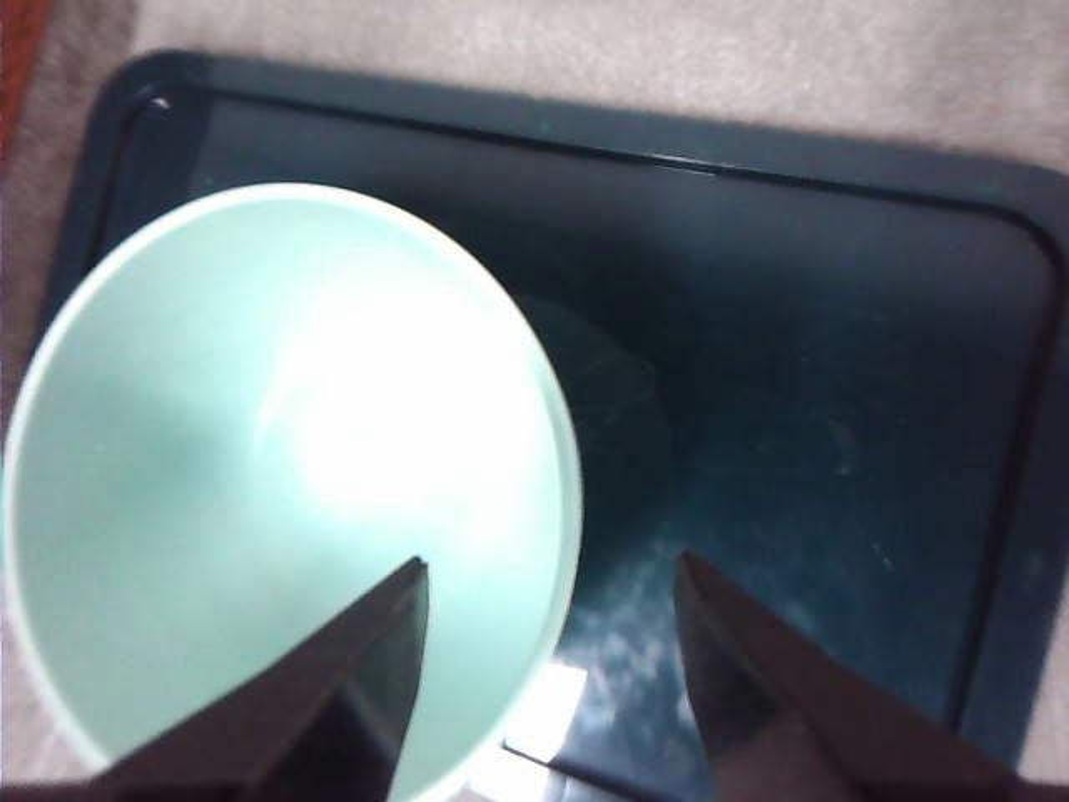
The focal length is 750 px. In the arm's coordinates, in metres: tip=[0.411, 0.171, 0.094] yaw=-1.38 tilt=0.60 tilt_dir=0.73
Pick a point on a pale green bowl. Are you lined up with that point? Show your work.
Pale green bowl: pixel (288, 396)
Where the gripper would land, going straight down: (558, 578)
Gap right in the picture ≈ -0.083 m
Gap up in the picture ≈ 0.037 m
Picture right, in the arm's axes = (cos(yaw), sin(yaw)) = (cos(-1.38), sin(-1.38)) = (0.190, -0.982)
Picture up, in the arm's axes = (-sin(yaw), cos(yaw)) = (0.982, 0.190)
Move = gap right × picture right + gap up × picture up = -0.083 × (0.190, -0.982) + 0.037 × (0.982, 0.190) = (0.021, 0.089) m
Goal = tip + move = (0.411, 0.171) + (0.021, 0.089) = (0.432, 0.260) m
Length of the move = √(0.021² + 0.089²) = 0.091 m
Lined up (within 0.02 m)? 0.091 ≥ 0.02, so no
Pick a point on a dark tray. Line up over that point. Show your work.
Dark tray: pixel (804, 333)
Where the gripper would land, going straight down: (558, 578)
Gap right in the picture ≈ 0.039 m
Gap up in the picture ≈ 0.050 m
Picture right, in the arm's axes = (cos(yaw), sin(yaw)) = (cos(-1.38), sin(-1.38)) = (0.190, -0.982)
Picture up, in the arm's axes = (-sin(yaw), cos(yaw)) = (0.982, 0.190)
Move = gap right × picture right + gap up × picture up = 0.039 × (0.190, -0.982) + 0.050 × (0.982, 0.190) = (0.057, -0.029) m
Goal = tip + move = (0.411, 0.171) + (0.057, -0.029) = (0.468, 0.142) m
Length of the move = √(0.057² + (-0.029)²) = 0.064 m
Lined up before the move (within 0.02 m)? 0.064 ≥ 0.02, so no
